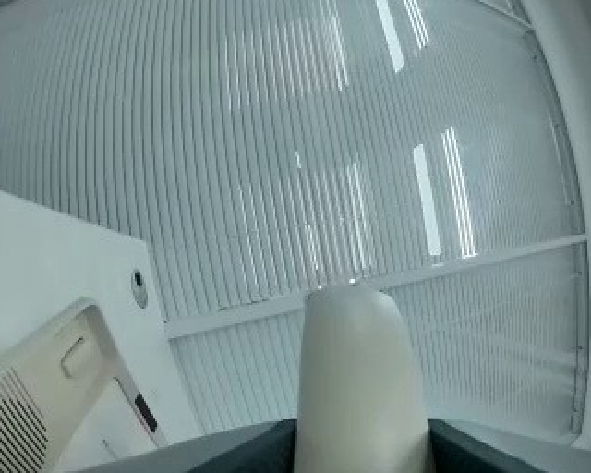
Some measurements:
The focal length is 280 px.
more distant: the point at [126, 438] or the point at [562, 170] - the point at [562, 170]
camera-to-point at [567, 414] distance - 0.779 metres
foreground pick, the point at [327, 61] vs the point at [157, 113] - the point at [157, 113]
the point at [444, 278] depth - 0.703 metres
